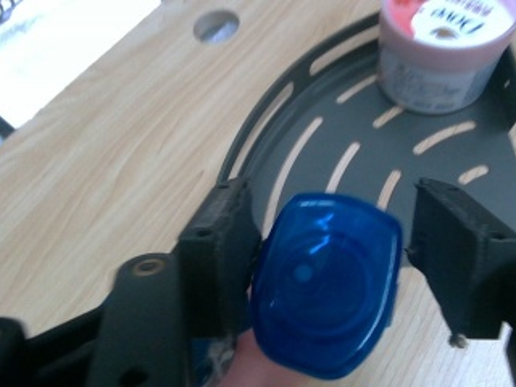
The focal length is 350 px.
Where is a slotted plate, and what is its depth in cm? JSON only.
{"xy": [328, 141], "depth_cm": 28.8}
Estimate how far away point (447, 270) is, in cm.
8.7
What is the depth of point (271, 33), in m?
0.35
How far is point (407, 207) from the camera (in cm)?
25.7
